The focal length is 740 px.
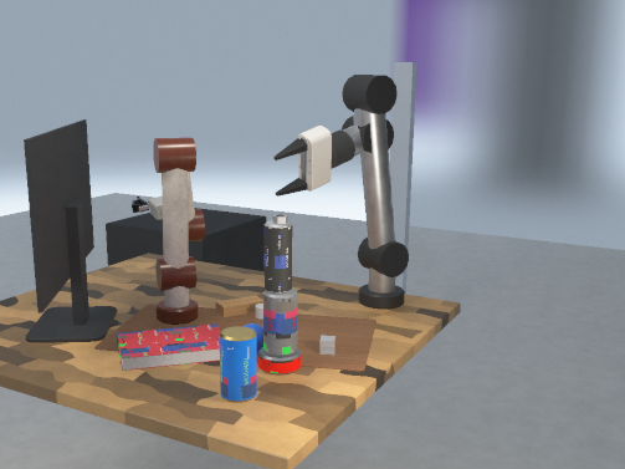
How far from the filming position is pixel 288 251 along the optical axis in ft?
4.547

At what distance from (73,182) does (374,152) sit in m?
0.698

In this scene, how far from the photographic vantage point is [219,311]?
1.758 m

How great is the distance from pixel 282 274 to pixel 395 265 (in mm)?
501

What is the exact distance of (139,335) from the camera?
153.9 centimetres

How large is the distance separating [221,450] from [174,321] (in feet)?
1.823

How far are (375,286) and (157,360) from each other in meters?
0.622

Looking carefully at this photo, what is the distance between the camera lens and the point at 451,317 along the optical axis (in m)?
1.826

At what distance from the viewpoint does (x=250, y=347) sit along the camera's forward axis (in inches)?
50.40

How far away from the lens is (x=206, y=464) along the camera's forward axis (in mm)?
2402

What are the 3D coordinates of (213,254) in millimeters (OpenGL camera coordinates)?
(-399, -80, -2954)

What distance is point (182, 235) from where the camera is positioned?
1.653m

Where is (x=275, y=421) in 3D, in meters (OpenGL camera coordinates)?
(-0.063, -0.313, -1.230)

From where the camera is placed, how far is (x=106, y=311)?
5.707 ft

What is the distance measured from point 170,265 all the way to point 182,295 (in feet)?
0.251

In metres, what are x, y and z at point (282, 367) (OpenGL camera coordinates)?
(-0.057, -0.255, -1.407)

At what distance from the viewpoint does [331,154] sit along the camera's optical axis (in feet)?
5.548

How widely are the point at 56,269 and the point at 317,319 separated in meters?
0.602
